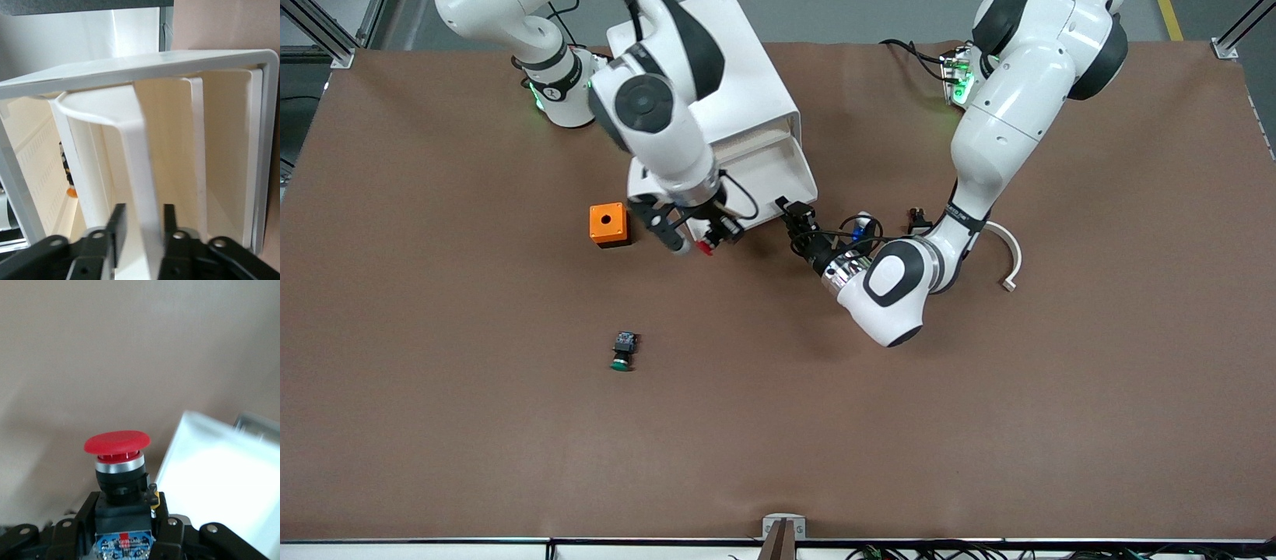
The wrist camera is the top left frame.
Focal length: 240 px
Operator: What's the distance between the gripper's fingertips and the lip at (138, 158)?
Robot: Approximately 58 millimeters
